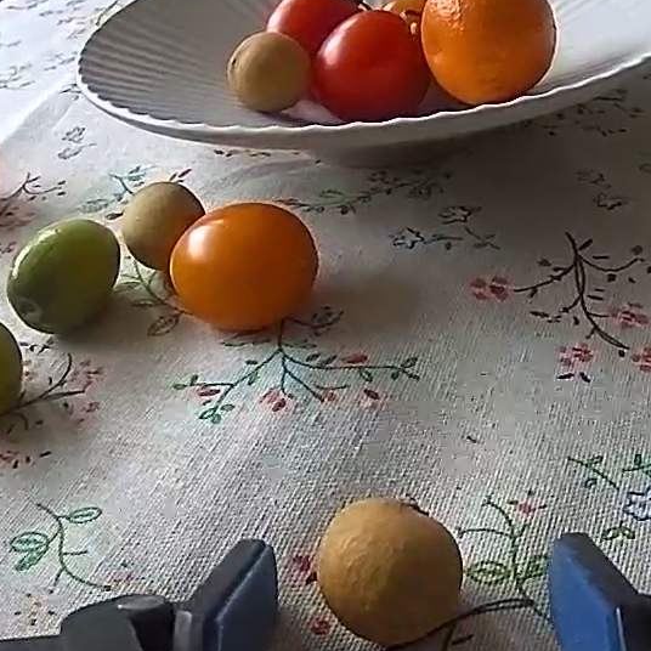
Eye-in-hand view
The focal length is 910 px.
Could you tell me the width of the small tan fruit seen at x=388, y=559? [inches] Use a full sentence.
A grasp on the small tan fruit seen at x=388, y=559 requires a jaw opening of about 1.0 inches.
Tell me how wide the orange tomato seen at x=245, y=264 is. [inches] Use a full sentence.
A grasp on the orange tomato seen at x=245, y=264 requires a jaw opening of about 1.4 inches.
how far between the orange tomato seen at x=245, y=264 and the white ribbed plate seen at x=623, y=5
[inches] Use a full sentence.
From the orange tomato seen at x=245, y=264 to the white ribbed plate seen at x=623, y=5 it is 6.9 inches.
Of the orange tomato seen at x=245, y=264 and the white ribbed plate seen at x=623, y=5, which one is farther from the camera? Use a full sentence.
When the white ribbed plate seen at x=623, y=5 and the orange tomato seen at x=245, y=264 are compared by camera distance, the farther is the white ribbed plate.
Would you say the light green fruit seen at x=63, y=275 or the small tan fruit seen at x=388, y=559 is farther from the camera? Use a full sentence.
Of the light green fruit seen at x=63, y=275 and the small tan fruit seen at x=388, y=559, the more remote from the camera is the light green fruit.
